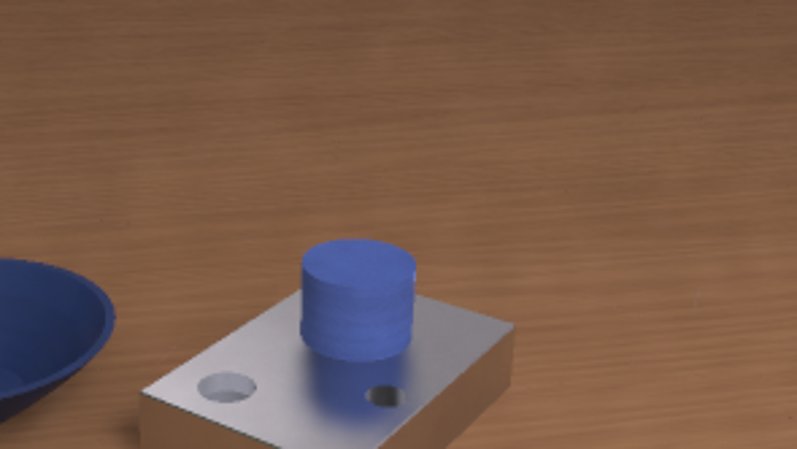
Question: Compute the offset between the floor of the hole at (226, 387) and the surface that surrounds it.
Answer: 6mm

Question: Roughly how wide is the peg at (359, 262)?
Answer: 34mm

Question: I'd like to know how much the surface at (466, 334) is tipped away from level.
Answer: 0°

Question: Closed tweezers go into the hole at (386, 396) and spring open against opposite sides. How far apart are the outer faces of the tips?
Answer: 12mm

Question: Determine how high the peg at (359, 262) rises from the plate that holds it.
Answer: 24mm

